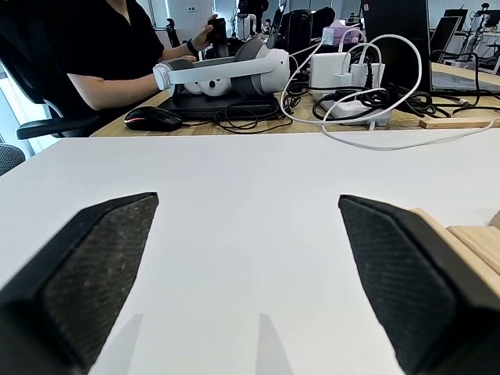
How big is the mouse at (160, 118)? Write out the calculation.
True size: about 11.7 cm
Endpoints: (125, 118), (182, 119)
Size in the image = sqrt((182 - 125)^2 + (119 - 118)^2) = 57 px
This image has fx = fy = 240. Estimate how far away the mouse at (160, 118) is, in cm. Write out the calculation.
Distance from the camera = focal length * true size / size in the image = 240 * 11.7 / 57 = 49.3 cm
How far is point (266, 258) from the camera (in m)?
0.189
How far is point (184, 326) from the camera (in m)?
0.148
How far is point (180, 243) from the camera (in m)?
0.208
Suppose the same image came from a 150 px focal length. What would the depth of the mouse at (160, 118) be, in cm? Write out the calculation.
Distance from the camera = focal length * true size / size in the image = 150 * 11.7 / 57 = 30.8 cm
